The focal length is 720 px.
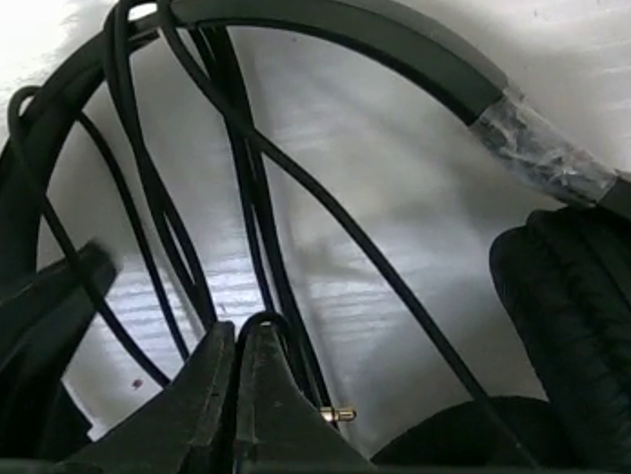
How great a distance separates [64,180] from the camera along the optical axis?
18.2cm

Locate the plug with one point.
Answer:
[339,414]

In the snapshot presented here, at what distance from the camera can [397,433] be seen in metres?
0.195

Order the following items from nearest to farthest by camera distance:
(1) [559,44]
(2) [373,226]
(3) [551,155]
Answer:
1. (3) [551,155]
2. (1) [559,44]
3. (2) [373,226]

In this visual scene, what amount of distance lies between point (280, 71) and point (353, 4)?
32mm

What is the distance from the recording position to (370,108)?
0.536 ft

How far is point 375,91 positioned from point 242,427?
0.095 metres

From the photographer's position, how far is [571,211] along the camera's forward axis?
132 mm

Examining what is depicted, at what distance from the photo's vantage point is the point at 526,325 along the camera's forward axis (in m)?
0.138

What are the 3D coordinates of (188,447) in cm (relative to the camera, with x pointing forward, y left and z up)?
(8.2, 1.5, -2.4)

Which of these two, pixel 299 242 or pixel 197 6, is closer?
pixel 197 6

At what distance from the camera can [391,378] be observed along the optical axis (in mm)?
189

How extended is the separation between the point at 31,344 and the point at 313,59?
0.281 feet

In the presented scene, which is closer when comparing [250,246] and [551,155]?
[551,155]

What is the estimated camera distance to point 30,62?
171 mm

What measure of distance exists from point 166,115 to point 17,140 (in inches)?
1.38

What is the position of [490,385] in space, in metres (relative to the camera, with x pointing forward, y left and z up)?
(0.186, -0.045, -0.038)

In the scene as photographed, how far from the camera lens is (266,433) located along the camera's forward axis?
87 millimetres
